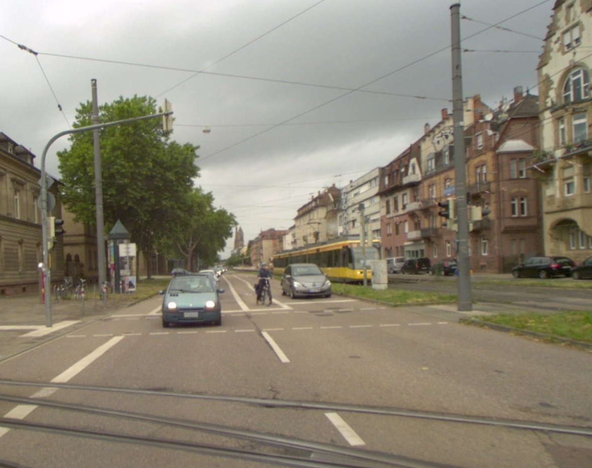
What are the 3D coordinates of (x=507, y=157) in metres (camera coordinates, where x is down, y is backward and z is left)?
(-6.56, -46.95, -18.01)

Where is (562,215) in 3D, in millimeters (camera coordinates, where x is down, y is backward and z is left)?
(-1075, -37776, -18096)

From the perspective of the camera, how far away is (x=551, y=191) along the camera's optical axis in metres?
40.3

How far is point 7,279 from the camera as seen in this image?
27.0 metres

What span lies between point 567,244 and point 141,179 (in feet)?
106

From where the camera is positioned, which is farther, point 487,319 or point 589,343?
point 487,319

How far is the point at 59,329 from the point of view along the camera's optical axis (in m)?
12.4

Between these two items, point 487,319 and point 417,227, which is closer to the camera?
point 487,319

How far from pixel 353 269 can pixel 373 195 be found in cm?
5000

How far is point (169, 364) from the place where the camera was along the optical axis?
297 inches

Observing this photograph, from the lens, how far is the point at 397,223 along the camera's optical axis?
7042 cm

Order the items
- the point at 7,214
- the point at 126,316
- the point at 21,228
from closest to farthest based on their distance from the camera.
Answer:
1. the point at 126,316
2. the point at 7,214
3. the point at 21,228

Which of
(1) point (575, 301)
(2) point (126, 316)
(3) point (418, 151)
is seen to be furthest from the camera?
(3) point (418, 151)

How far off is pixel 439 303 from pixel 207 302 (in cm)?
828

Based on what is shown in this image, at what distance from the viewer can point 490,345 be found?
9555 millimetres

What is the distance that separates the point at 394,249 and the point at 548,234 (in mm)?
32007

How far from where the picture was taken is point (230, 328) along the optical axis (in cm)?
1238

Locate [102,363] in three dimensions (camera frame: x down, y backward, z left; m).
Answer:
(2.36, -7.66, 3.58)

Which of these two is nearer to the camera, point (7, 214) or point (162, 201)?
point (7, 214)

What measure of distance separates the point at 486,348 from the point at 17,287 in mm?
29787

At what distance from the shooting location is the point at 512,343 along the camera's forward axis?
9741 millimetres

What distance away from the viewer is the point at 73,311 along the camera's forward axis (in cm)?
1767

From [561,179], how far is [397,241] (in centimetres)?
3309
